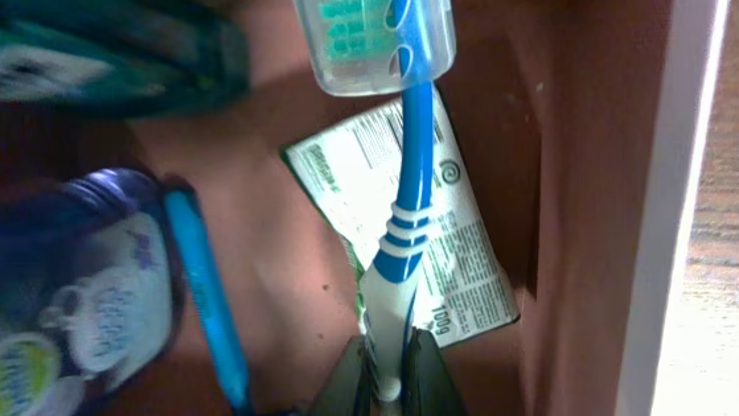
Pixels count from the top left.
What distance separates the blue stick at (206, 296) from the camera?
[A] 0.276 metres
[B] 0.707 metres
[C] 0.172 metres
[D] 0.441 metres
C
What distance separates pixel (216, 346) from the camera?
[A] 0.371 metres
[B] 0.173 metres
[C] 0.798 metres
B
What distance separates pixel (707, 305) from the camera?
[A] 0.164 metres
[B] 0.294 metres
A
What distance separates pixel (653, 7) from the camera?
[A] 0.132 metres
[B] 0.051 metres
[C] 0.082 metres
C
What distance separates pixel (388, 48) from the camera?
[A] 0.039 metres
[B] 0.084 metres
B
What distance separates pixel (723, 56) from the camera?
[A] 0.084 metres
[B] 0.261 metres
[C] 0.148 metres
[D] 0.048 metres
C
